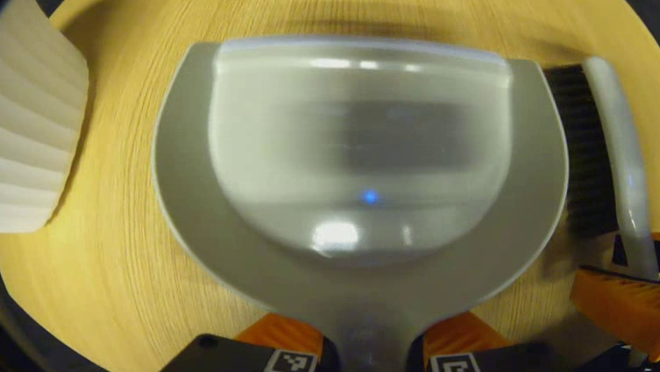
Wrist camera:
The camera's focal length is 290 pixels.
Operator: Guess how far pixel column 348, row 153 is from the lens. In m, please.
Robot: Depth: 0.145 meters.
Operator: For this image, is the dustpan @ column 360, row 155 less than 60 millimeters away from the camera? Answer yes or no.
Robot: No.
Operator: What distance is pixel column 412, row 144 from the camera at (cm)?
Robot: Maybe 14.3 centimeters.
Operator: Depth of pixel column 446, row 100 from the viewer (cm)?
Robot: The camera is 14.1 centimeters from pixel column 446, row 100.
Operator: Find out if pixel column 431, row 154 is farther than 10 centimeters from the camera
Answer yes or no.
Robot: Yes.
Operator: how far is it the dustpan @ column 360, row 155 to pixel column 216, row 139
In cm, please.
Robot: Best guess: 8.1 centimeters.
